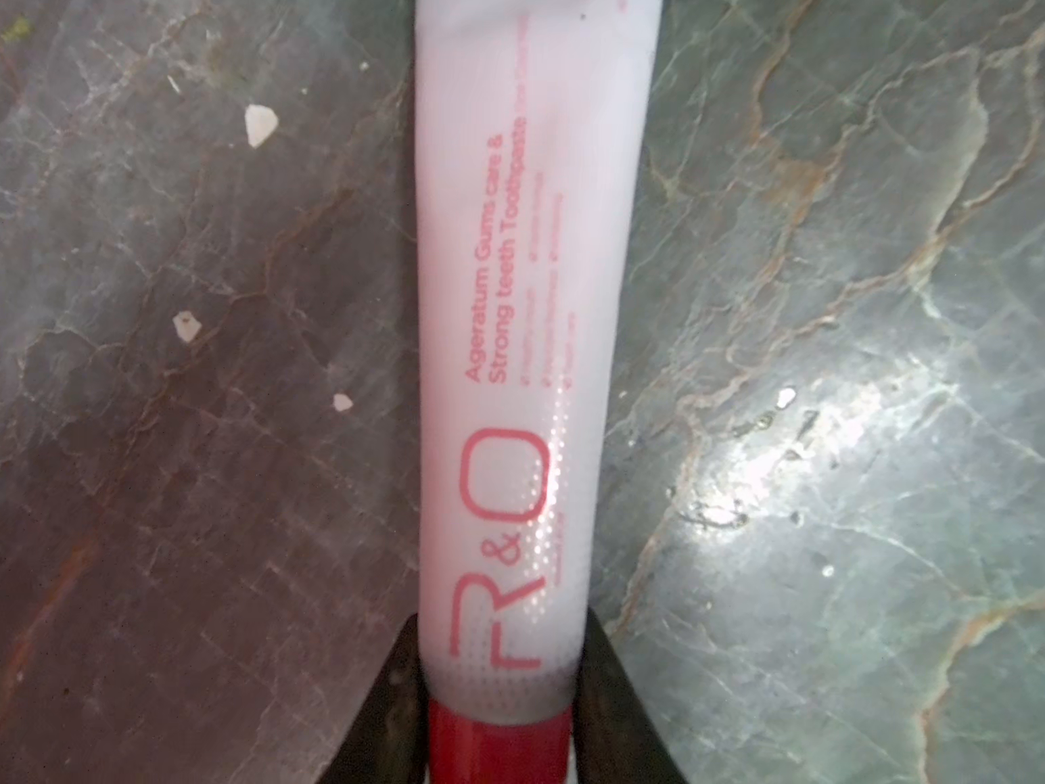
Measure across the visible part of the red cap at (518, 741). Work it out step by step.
Real size ≈ 2.3 cm
Edge pixels: (429, 741), (569, 741)
Size in pixels = 569 - 429 = 140 px
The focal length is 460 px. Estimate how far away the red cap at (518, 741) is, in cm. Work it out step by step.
Depth = focal length × real size / size in pixels = 460 × 2.3 / 140 = 7.6 cm
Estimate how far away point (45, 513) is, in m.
0.122
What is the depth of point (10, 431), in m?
0.122
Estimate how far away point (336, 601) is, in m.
0.110
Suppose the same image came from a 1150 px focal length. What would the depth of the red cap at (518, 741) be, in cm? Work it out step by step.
Depth = focal length × real size / size in pixels = 1150 × 2.3 / 140 = 18.9 cm
